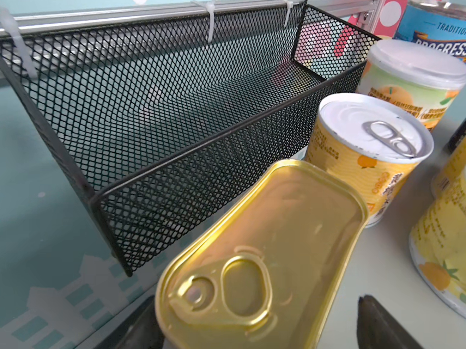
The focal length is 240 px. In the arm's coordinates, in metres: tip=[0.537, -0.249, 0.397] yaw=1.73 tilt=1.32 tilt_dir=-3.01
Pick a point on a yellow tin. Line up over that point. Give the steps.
Yellow tin: pixel (246, 290)
Going straight down, the gripper lands at: (257, 311)
Error right in the picture ≈ -0.005 m
Error up in the picture ≈ 0.000 m
Picture right, in the arm's axes = (cos(yaw), sin(yaw)) = (cos(1.73), sin(1.73)) = (-0.159, 0.987)
Picture up, in the arm's axes = (-sin(yaw), cos(yaw)) = (-0.987, -0.159)
Move = error right × picture right + error up × picture up = -0.005 × (-0.159, 0.987) + 0.000 × (-0.987, -0.159) = (0.001, -0.005) m
Target = tip + move = (0.537, -0.249) + (0.001, -0.005) = (0.538, -0.254) m
Length of the move = √(0.001² + (-0.005)²) = 0.005 m
Already lined up (within 0.02 m)? 0.005 < 0.02, so yes
